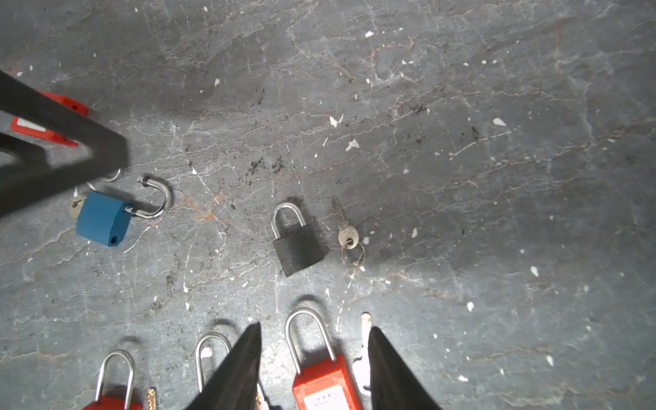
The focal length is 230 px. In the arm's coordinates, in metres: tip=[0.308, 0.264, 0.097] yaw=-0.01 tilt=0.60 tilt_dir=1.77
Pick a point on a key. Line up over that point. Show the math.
Key: pixel (75, 207)
Spot straight below the gripper: (327, 287)
Error right in the picture ≈ -0.233 m
Error up in the picture ≈ 0.063 m
Picture right, in the arm's axes = (cos(yaw), sin(yaw)) = (cos(-0.01), sin(-0.01)) = (1.000, -0.010)
Picture up, in the arm's axes = (-sin(yaw), cos(yaw)) = (0.010, 1.000)
Move = error right × picture right + error up × picture up = -0.233 × (1.000, -0.010) + 0.063 × (0.010, 1.000) = (-0.232, 0.065) m
Target = tip + move = (0.308, 0.264) + (-0.232, 0.065) = (0.076, 0.329) m
Length of the move = √((-0.232)² + 0.065²) = 0.241 m
Lined up before moving (within 0.02 m)? 0.241 ≥ 0.02, so no
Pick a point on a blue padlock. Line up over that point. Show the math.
Blue padlock: pixel (103, 218)
Spot straight below the gripper: (327, 287)
Error right in the picture ≈ -0.186 m
Error up in the picture ≈ 0.052 m
Picture right, in the arm's axes = (cos(yaw), sin(yaw)) = (cos(-0.01), sin(-0.01)) = (1.000, -0.010)
Picture up, in the arm's axes = (-sin(yaw), cos(yaw)) = (0.010, 1.000)
Move = error right × picture right + error up × picture up = -0.186 × (1.000, -0.010) + 0.052 × (0.010, 1.000) = (-0.185, 0.054) m
Target = tip + move = (0.308, 0.264) + (-0.185, 0.054) = (0.123, 0.318) m
Length of the move = √((-0.185)² + 0.054²) = 0.193 m
Lined up before moving (within 0.02 m)? 0.193 ≥ 0.02, so no
